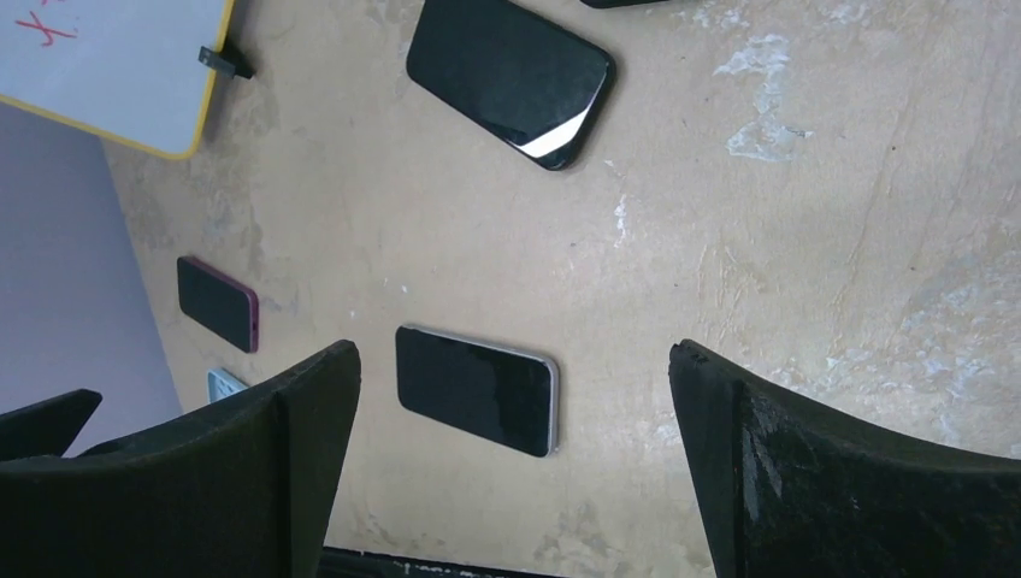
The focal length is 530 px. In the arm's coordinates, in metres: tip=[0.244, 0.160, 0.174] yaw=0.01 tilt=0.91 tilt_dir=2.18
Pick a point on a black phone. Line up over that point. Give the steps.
Black phone: pixel (477, 384)
Going straight down, the gripper lands at: (696, 279)
Offset right in the image: about -0.145 m
Offset up in the image: about -0.087 m
Image right, in the arm's axes = (cos(yaw), sin(yaw)) = (cos(0.01), sin(0.01)) = (1.000, 0.010)
Image up, in the arm's axes = (-sin(yaw), cos(yaw)) = (-0.010, 1.000)
Move = offset right * image right + offset up * image up = -0.145 * (1.000, 0.010) + (-0.087) * (-0.010, 1.000) = (-0.144, -0.088) m
New position = tip + move = (0.244, 0.160) + (-0.144, -0.088) = (0.100, 0.072) m
Length of the move = sqrt((-0.144)^2 + (-0.088)^2) = 0.169 m
Lined up before the move (within 0.02 m)? 0.169 >= 0.02, so no
